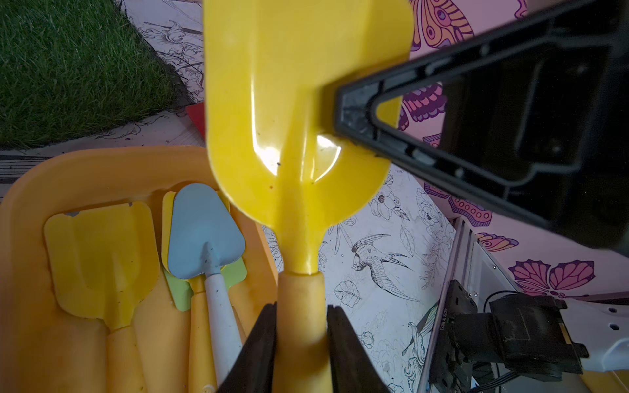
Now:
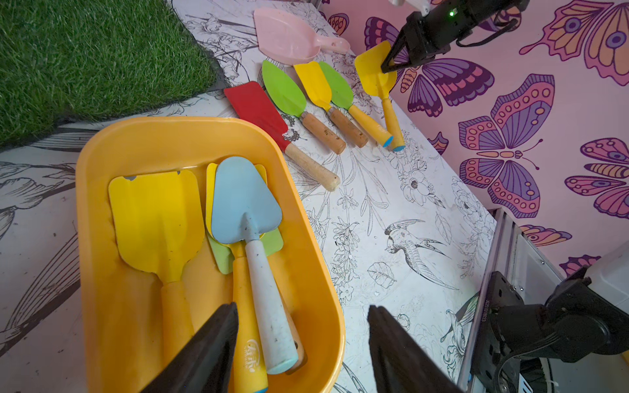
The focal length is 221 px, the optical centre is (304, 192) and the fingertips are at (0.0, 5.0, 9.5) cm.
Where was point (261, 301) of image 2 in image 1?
[218, 343]
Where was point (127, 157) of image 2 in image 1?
[68, 192]
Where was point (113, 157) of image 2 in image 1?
[49, 194]
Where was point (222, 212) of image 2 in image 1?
[179, 245]
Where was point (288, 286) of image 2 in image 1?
[251, 316]
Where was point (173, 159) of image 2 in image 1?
[123, 188]
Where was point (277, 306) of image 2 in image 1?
[235, 348]
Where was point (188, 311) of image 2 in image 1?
[139, 359]
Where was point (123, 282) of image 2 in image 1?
[61, 334]
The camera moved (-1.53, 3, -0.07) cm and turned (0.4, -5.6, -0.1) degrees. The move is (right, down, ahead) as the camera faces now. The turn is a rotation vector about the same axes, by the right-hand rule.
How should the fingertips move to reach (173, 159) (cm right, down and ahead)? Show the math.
Match in image 1: (123, 188)
Lens distortion: small
With the camera's turn undone = (123, 188) rotated by (-0.4, 5.6, 0.1) degrees = (157, 189)
Parallax in y = 189 - 159 = 30 px
Pixels from centre = 189 - 192 = -3 px
Depth = (focal length * move down - pixels from centre * move ahead) / parallax = (221 * 3 - (-3) * (-0.07)) / 30 = (663 - 0.21) / 30 = 662.79 / 30 = 22.1 cm
Right of the camera: about -13.1 cm
Down from the camera: about -3.1 cm
From the fingertips = (right, down, depth) - fingertips = (-13.1, -3.1, 22.1) - (0.0, 5.0, 9.5) = (-13.1, -8.1, 12.6) cm
Between the fingers? no
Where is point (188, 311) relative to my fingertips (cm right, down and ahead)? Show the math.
Match in image 1: (139, 359)
Lens distortion: small
With the camera's turn undone = (139, 359) rotated by (-0.4, 5.6, 0.1) degrees = (169, 350)
Parallax in y = 350 - 311 = 39 px
Pixels from centre = 350 - 192 = 158 px
Depth = (focal length * move down - pixels from centre * move ahead) / parallax = (221 * 3 - 158 * (-0.07)) / 39 = (663 - (-11.06)) / 39 = 674.06 / 39 = 17.3 cm
Right of the camera: about -9.1 cm
Down from the camera: about 8.7 cm
From the fingertips = (right, down, depth) - fingertips = (-9.1, 8.7, 17.3) - (0.0, 5.0, 9.5) = (-9.1, 3.7, 7.8) cm
Between the fingers? no
